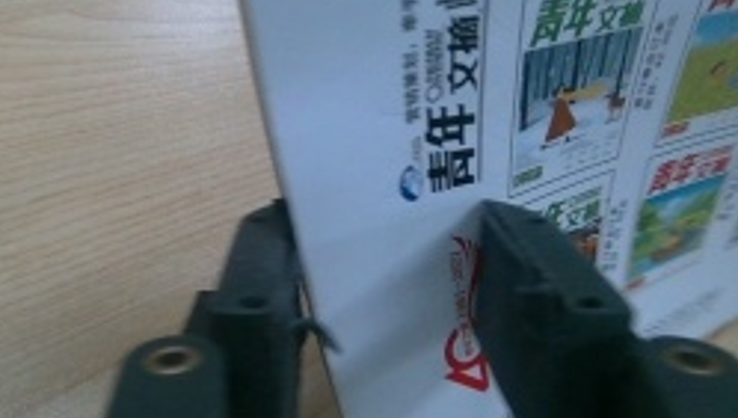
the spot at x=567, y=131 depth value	11.1 cm
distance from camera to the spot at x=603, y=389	7.6 cm
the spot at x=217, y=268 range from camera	14.8 cm
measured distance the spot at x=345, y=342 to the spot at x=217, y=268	6.4 cm
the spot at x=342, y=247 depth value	9.0 cm
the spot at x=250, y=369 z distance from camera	7.3 cm
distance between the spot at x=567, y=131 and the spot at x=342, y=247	4.7 cm
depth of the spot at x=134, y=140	16.2 cm
